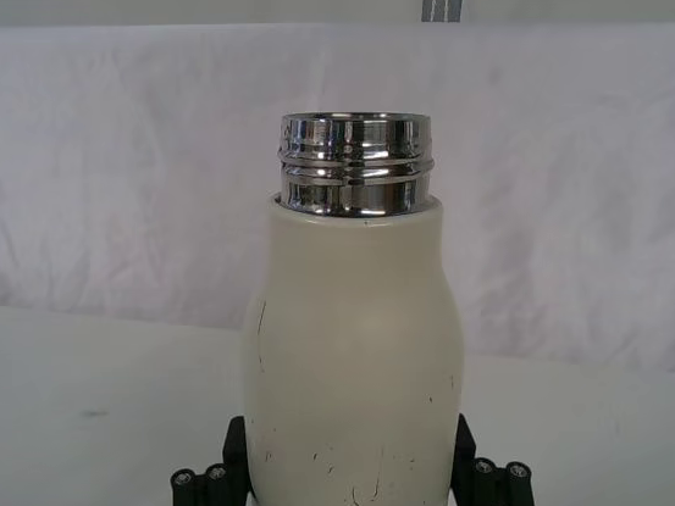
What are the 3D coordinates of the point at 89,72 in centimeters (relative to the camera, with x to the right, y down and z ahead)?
(-27.0, -19.7, 52.4)

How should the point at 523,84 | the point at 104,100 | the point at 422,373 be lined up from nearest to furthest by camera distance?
the point at 422,373, the point at 523,84, the point at 104,100

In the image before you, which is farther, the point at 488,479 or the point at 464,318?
the point at 464,318

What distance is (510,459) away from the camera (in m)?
0.326

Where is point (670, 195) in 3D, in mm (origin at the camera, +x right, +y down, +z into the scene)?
(321, -55, 468)

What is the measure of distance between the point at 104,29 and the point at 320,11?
311mm

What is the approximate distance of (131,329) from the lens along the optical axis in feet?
1.656

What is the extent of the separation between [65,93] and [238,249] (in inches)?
10.19

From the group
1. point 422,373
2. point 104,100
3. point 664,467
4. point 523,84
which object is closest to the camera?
point 422,373

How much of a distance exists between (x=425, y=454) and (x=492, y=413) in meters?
0.267

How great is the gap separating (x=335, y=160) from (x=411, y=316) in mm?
45

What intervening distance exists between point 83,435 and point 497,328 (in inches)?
16.21

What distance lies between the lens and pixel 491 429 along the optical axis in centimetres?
35.6

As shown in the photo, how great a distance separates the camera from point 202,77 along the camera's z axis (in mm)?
505

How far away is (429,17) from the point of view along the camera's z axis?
66.3 cm

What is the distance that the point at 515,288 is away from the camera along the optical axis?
0.515 m

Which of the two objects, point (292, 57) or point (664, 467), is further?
point (292, 57)

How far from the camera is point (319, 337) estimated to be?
12.2 cm

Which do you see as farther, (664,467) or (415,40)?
(415,40)

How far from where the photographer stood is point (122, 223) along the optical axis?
0.569 m

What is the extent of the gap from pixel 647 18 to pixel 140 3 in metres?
0.714

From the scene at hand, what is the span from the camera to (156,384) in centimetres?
40.5

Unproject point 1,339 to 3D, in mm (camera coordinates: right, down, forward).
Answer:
(-341, 88, 474)
